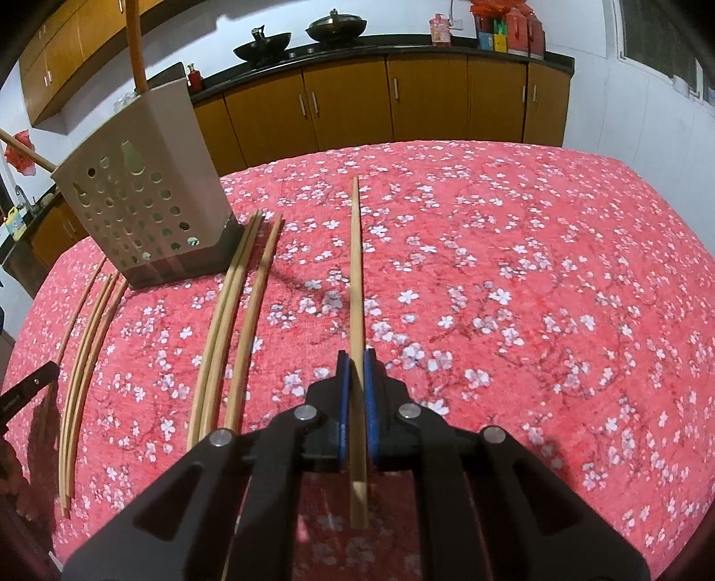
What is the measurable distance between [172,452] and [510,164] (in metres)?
0.396

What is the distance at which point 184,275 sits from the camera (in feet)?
0.631

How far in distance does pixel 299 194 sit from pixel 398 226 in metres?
0.110

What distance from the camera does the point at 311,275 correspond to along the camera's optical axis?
17.6cm

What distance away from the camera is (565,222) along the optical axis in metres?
0.183

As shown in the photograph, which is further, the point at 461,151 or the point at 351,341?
the point at 461,151

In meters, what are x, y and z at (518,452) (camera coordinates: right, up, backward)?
(0.043, -0.043, -0.055)

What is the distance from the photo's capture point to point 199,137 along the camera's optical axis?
0.490 ft

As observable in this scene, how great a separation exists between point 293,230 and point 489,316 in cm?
15.7

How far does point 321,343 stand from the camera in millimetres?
142

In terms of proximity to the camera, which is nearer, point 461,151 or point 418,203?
point 418,203

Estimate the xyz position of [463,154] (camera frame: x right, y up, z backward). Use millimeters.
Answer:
(126, 162, -278)

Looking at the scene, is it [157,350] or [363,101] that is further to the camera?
[363,101]

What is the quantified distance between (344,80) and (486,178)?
3.671 ft

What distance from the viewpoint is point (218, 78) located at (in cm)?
117.3

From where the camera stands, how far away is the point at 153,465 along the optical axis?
9.9cm

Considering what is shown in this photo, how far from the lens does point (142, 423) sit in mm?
116
